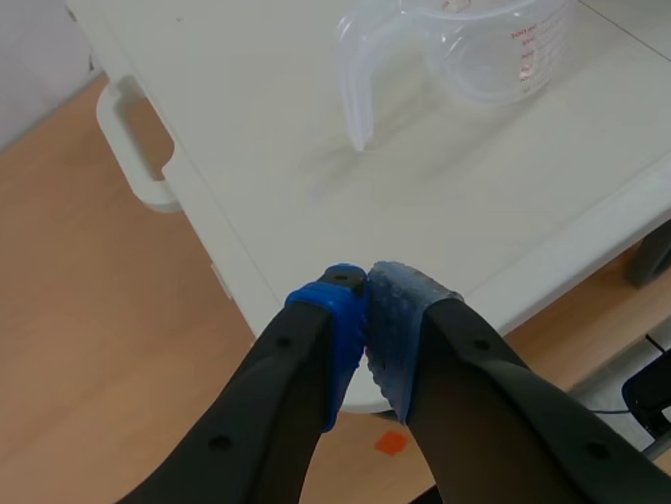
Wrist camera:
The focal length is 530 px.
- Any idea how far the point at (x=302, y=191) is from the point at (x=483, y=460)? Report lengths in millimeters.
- ~255 millimeters
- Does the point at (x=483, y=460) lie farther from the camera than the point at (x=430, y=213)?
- no
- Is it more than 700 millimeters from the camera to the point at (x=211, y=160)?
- no
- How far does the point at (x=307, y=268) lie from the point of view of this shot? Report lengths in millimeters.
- ~302 millimeters
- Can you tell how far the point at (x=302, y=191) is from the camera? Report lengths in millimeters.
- ~324 millimeters
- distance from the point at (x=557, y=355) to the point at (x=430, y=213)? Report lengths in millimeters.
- ~237 millimeters
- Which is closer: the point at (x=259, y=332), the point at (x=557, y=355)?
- the point at (x=259, y=332)
